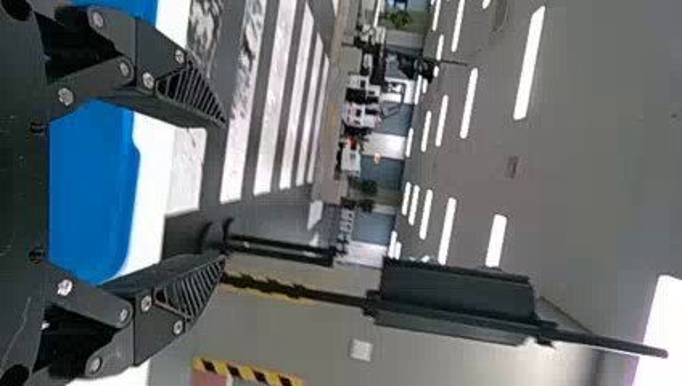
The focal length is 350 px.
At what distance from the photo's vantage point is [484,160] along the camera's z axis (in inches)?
194.43

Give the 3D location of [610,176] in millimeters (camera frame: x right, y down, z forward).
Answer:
(1836, -103, 2358)

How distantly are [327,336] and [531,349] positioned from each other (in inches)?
50.94

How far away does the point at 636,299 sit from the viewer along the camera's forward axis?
1.998 m

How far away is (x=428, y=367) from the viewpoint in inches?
87.04

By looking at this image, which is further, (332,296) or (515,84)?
(515,84)

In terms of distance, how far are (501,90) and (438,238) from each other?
10.457 feet

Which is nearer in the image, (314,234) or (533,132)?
(533,132)

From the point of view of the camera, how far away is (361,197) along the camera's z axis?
11.818 m

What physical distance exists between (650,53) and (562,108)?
923mm

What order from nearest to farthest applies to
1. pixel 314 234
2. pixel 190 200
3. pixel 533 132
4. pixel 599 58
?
1. pixel 190 200
2. pixel 599 58
3. pixel 533 132
4. pixel 314 234

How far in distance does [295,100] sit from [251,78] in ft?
4.950

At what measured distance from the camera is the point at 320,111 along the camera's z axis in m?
6.061

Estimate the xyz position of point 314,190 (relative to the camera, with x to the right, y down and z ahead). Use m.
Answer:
(-0.503, -0.010, 6.443)

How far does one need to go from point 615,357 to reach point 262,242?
2368 millimetres

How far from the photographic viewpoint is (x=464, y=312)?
5.008 ft

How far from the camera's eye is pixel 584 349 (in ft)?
7.124

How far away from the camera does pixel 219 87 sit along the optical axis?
2207 millimetres

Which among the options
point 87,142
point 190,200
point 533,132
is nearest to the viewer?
point 87,142

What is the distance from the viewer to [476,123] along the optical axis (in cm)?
553.7

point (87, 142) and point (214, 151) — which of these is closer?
point (87, 142)

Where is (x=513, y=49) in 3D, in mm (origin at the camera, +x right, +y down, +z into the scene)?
(2211, -1830, 4443)

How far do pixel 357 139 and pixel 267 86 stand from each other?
6.440m
